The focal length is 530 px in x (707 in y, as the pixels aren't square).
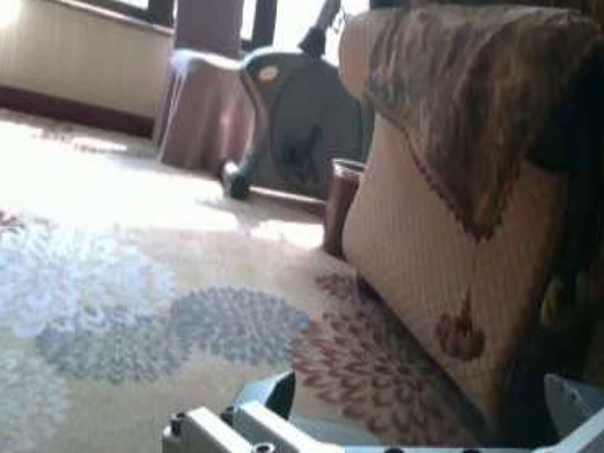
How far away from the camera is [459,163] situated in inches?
35.80

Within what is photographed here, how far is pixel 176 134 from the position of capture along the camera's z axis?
2683 millimetres

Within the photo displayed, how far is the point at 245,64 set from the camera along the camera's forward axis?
2457 mm

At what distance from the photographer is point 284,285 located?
62.88 inches

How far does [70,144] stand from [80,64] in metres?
0.61

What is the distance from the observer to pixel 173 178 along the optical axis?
2443 mm

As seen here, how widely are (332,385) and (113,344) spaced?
0.45 m

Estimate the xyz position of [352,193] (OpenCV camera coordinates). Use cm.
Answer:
(18.7, -9.1, 190.5)

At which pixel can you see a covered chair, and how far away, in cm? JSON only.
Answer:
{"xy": [205, 59], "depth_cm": 269.5}

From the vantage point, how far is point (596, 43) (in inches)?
30.80

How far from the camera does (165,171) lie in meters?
2.54

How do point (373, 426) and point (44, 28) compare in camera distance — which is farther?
point (44, 28)

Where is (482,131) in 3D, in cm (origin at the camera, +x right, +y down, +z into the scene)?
(31.4, -12.4, 88.0)

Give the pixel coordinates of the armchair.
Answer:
(516, 173)

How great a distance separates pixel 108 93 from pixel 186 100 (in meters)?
0.67

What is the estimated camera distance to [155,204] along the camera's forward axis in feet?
6.75

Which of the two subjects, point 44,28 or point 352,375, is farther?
point 44,28

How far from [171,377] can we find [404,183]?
71.4 cm

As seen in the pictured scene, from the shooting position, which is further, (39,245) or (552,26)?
(39,245)

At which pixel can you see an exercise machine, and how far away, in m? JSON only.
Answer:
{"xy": [306, 92], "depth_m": 2.549}
